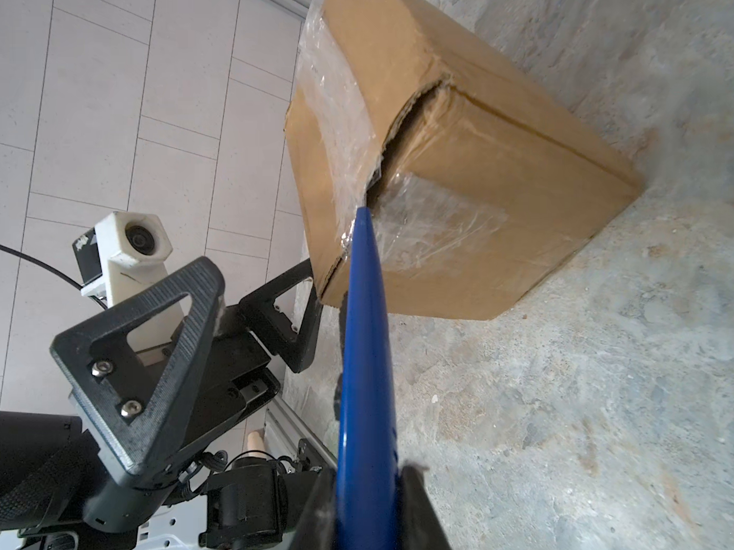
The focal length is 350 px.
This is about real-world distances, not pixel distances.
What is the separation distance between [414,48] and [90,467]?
0.910ft

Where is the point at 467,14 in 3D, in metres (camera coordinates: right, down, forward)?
(0.101, -0.244, 0.367)

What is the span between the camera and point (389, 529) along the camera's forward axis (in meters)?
0.065

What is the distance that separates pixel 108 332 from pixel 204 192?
0.590 m

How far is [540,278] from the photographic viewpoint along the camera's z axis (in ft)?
0.828

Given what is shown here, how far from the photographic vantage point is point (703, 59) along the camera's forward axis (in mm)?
198

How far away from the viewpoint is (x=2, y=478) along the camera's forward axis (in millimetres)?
176

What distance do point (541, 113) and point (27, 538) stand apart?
15.52 inches

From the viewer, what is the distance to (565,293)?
0.789 feet

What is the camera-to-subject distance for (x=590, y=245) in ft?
0.758

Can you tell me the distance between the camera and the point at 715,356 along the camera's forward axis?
17.4cm

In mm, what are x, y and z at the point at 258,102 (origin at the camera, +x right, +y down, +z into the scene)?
(-218, -320, 717)

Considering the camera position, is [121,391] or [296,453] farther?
[296,453]

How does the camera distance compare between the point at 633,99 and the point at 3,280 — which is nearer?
the point at 633,99

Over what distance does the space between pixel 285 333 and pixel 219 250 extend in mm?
508

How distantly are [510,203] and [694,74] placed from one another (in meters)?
0.129

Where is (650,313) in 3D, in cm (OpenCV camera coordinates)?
(15.8, 2.1, 19.9)

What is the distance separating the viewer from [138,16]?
614 millimetres

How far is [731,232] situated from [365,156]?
18.2 cm

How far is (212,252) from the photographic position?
69.0 cm

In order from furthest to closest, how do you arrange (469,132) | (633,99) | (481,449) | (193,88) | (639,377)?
(193,88)
(481,449)
(633,99)
(639,377)
(469,132)

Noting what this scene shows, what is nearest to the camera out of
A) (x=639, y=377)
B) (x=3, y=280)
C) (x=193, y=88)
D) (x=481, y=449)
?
(x=639, y=377)

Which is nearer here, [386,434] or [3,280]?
[386,434]
